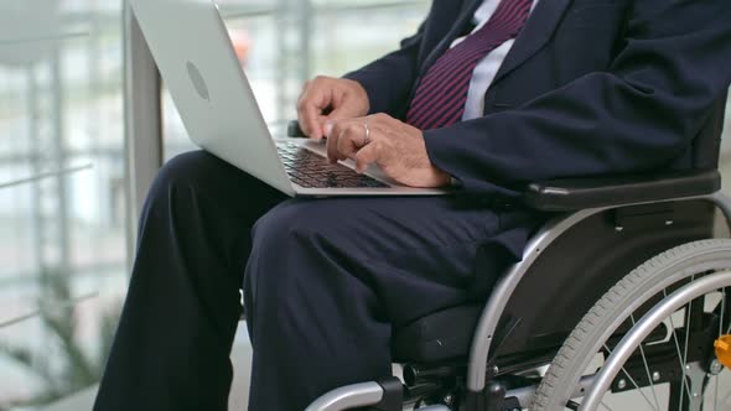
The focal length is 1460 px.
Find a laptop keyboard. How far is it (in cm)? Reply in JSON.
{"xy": [320, 170], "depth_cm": 191.4}
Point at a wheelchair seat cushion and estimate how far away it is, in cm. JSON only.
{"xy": [436, 336], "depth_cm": 177.8}
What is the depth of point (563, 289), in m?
1.872
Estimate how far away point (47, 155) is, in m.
2.545
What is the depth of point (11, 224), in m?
2.475
